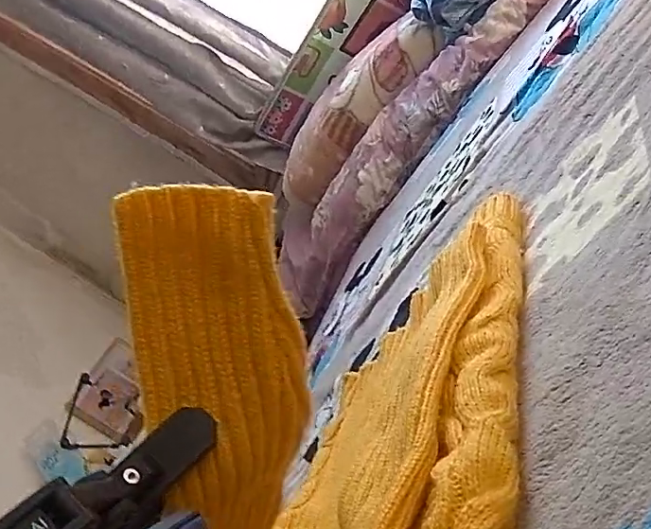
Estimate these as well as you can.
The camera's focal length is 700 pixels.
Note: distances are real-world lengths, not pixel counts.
line length pixel (104, 71) to pixel (436, 8): 119cm
pixel (436, 8) depth: 130cm
pixel (287, 96) depth from viewpoint: 196cm
lens-to-pixel (393, 187) distance: 150cm
